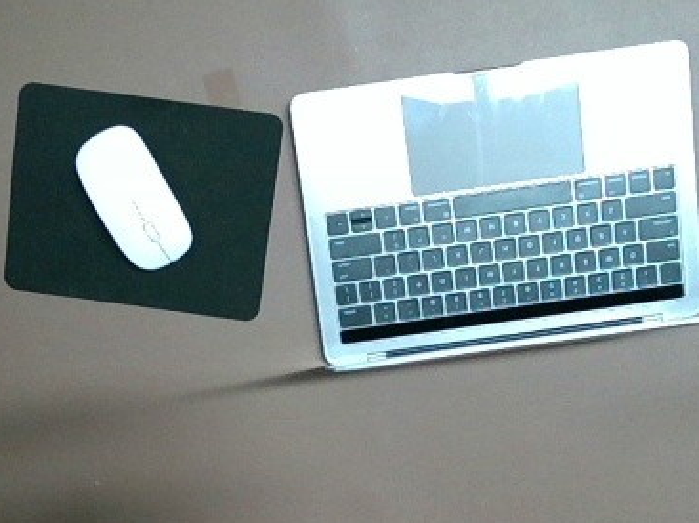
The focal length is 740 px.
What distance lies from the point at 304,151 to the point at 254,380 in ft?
0.606

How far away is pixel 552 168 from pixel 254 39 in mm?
248

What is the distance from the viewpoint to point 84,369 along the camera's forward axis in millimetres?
579

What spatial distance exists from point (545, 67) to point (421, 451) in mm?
313

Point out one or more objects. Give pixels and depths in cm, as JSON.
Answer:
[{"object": "laptop", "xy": [512, 199], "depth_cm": 59.1}]

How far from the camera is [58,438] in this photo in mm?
579

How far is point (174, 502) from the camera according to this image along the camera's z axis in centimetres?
58.7

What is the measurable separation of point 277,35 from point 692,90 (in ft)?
1.045

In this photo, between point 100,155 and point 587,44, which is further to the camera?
point 587,44

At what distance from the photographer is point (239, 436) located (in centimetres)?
59.0

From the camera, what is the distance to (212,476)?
1.932 ft

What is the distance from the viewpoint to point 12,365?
575 millimetres

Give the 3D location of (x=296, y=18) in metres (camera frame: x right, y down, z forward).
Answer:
(-0.042, -0.183, 0.581)

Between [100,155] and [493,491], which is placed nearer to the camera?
[100,155]

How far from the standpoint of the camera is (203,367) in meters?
0.586

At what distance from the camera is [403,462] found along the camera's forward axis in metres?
0.599

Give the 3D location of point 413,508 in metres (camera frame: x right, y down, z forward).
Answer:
(0.052, 0.205, 0.601)
